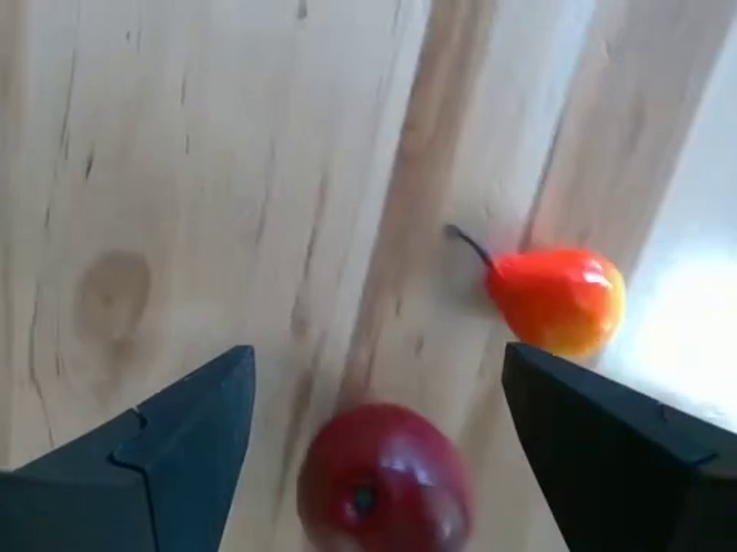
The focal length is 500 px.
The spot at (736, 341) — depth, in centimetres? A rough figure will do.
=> Approximately 19 centimetres.
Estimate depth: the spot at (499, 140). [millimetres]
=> Approximately 138 millimetres.
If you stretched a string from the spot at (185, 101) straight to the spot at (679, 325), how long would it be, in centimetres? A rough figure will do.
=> Approximately 17 centimetres.
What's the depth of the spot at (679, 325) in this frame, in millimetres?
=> Approximately 178 millimetres.
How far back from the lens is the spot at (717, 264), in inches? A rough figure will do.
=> Approximately 7 inches.
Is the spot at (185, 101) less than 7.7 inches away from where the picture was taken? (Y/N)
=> Y.
